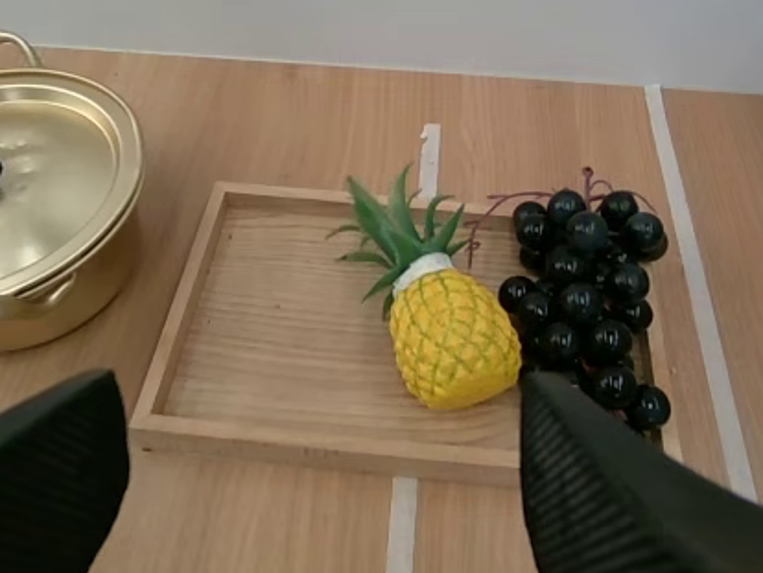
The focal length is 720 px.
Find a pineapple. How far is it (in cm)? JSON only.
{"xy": [457, 350], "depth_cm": 32.3}
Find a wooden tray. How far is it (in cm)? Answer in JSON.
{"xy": [273, 363], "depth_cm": 37.7}
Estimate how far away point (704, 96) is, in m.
0.535
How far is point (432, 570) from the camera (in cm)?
32.1
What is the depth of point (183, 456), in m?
0.353
